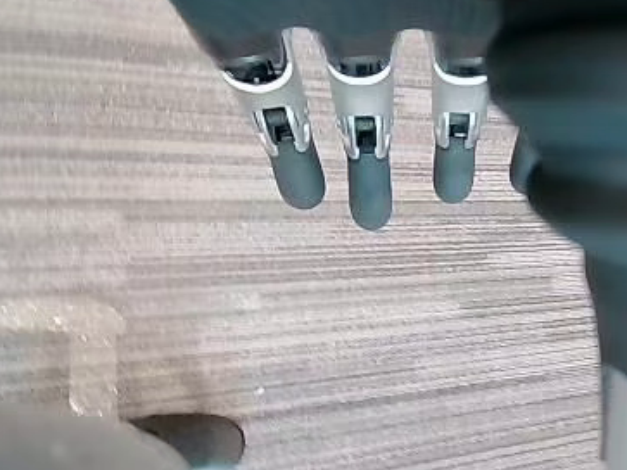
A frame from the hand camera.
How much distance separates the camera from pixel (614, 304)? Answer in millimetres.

About 62 millimetres

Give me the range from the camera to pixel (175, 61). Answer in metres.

About 0.599 metres

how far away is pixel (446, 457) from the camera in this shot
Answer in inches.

About 21.5 inches

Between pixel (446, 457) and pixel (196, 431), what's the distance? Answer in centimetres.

About 27.0 centimetres

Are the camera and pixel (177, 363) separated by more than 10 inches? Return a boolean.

True

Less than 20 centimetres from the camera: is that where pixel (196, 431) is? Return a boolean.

False

